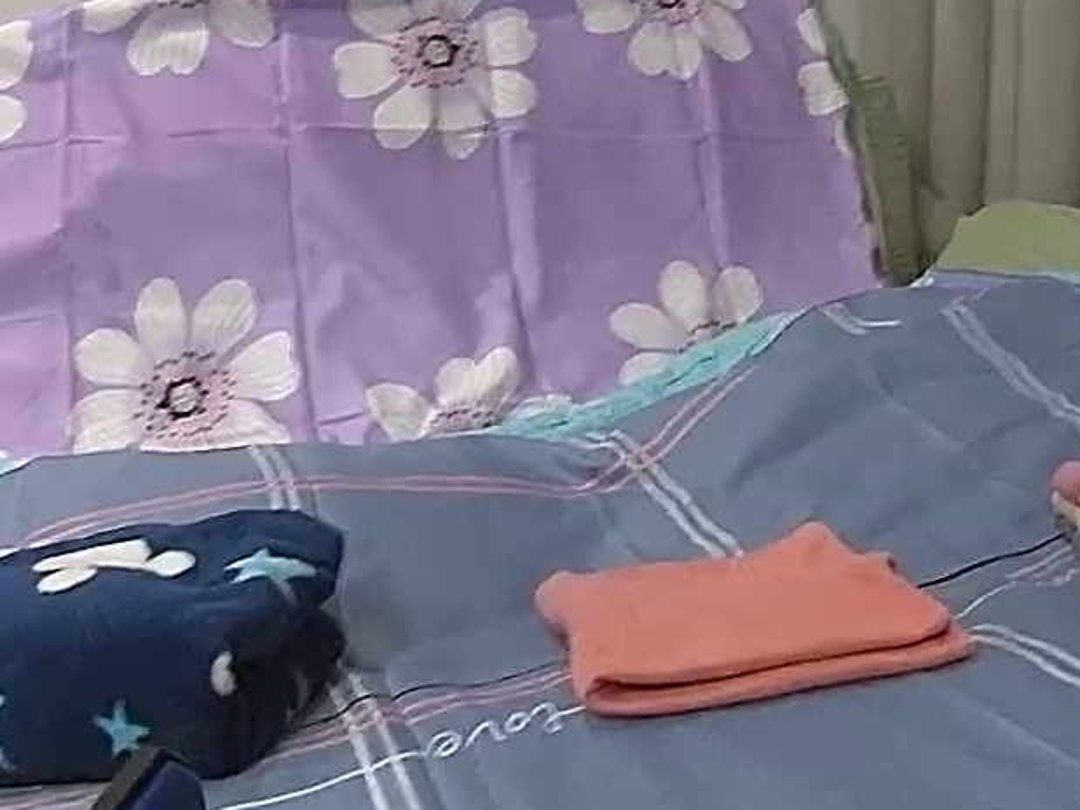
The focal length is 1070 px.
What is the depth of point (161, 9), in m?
1.06
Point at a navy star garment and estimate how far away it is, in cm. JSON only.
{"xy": [41, 646], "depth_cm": 43.1}
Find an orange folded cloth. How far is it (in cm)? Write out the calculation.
Position in the image: (745, 622)
Edges: (564, 653), (917, 588)
Size in pixels = √((917 − 564)² + (653 − 588)²) = 359 px
Real size ≈ 19.3 cm
Depth = focal length × real size / size in pixels = 1070 × 19.3 / 359 = 57.5 cm
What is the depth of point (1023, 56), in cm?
138.6
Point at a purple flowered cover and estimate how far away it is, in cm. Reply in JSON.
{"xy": [269, 240], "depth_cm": 108.8}
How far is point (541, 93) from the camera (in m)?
1.25
